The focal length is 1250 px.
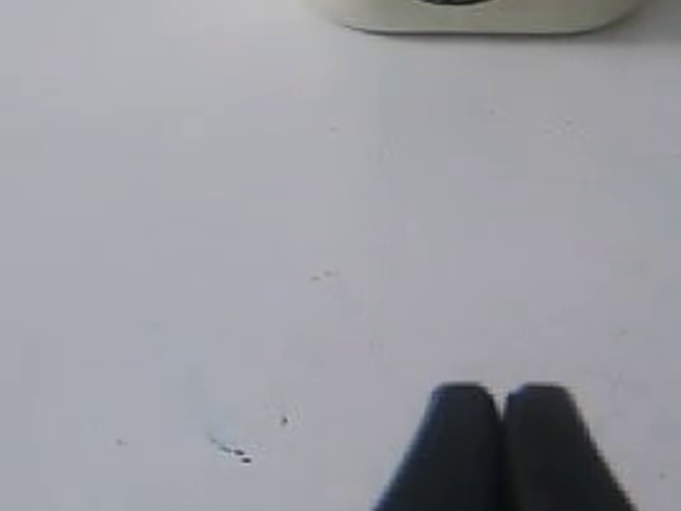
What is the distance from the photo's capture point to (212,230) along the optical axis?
1.366 feet

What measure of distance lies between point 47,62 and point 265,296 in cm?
17.1

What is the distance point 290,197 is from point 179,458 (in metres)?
0.118

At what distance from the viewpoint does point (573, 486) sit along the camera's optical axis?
95 mm

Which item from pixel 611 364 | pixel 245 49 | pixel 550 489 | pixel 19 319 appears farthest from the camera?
pixel 245 49

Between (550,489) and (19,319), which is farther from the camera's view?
(19,319)

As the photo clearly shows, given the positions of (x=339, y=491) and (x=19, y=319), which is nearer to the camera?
(x=339, y=491)

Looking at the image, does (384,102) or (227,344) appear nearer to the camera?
(227,344)

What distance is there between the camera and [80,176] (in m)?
0.443

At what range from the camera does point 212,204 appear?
16.83 inches

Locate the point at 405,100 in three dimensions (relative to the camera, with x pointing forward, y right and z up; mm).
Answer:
(475, 24, 59)

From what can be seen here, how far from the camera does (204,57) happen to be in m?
0.504

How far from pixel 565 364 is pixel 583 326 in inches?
0.72

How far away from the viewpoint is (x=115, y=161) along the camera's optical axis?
449mm

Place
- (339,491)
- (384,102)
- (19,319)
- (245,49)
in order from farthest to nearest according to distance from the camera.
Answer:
(245,49) → (384,102) → (19,319) → (339,491)

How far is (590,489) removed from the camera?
0.314 ft

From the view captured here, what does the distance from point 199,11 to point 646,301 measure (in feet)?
0.810

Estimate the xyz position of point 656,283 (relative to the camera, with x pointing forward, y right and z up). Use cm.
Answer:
(38.8, 9.9, -0.9)

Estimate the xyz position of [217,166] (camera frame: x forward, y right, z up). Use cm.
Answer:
(44.5, -4.3, 3.1)

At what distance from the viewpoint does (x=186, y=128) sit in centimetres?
46.4

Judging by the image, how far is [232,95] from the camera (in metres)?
0.482

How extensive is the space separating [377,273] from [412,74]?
0.122 meters

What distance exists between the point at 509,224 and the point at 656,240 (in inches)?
1.93
